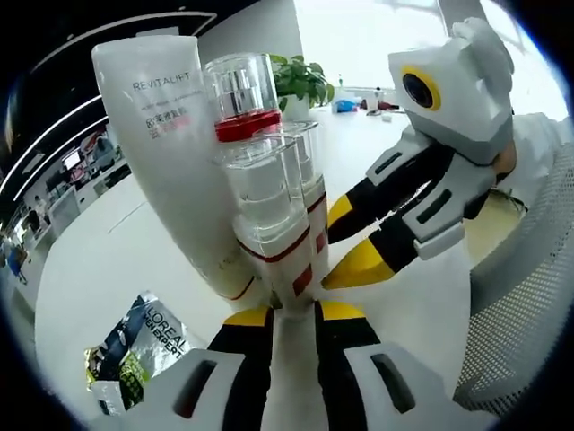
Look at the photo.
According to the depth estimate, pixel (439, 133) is 0.085 m from the camera.
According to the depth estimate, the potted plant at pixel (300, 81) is 0.677 m from the camera.
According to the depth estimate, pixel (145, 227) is 0.264 m from the camera.
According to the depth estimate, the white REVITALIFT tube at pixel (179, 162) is 0.066 m from the camera.
